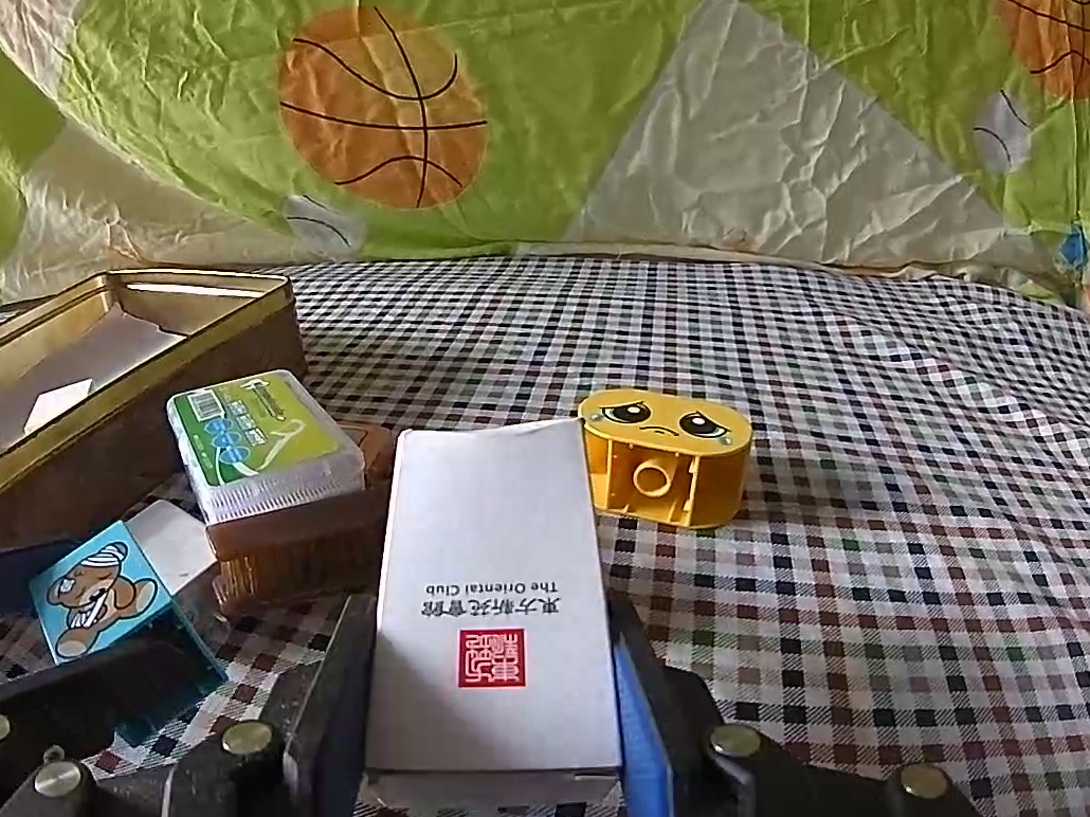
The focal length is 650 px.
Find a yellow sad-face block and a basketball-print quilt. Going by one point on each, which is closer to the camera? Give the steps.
Yellow sad-face block: pixel (665, 459), depth ≈ 21.1 cm
Basketball-print quilt: pixel (479, 36), depth ≈ 38.0 cm
Compare the depths: 21.1 < 38.0
Closer to the camera: yellow sad-face block
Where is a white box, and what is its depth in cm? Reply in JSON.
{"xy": [492, 602], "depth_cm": 10.9}
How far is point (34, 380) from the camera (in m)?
0.341
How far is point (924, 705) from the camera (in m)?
0.140
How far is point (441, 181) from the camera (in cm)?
44.0
